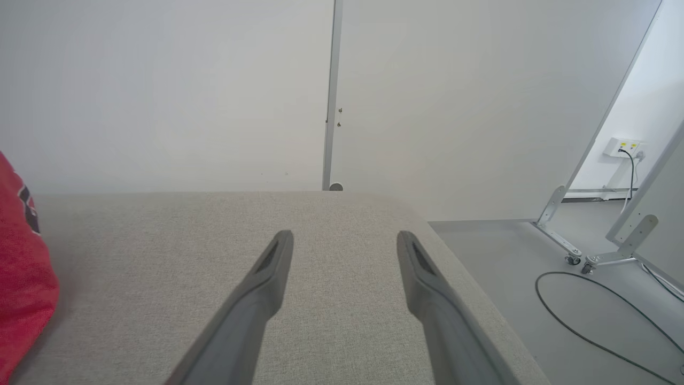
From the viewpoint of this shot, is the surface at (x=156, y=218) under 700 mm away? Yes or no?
yes
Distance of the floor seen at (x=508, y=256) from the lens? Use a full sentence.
Seen from the camera, the floor seen at (x=508, y=256) lies at a depth of 1002 mm.
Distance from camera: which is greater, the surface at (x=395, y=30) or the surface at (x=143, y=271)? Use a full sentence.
Between the surface at (x=395, y=30) and the surface at (x=143, y=271), the greater distance from the camera belongs to the surface at (x=395, y=30).
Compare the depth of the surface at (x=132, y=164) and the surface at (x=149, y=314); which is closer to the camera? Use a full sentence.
For the surface at (x=132, y=164) versus the surface at (x=149, y=314), closer to the camera is the surface at (x=149, y=314).
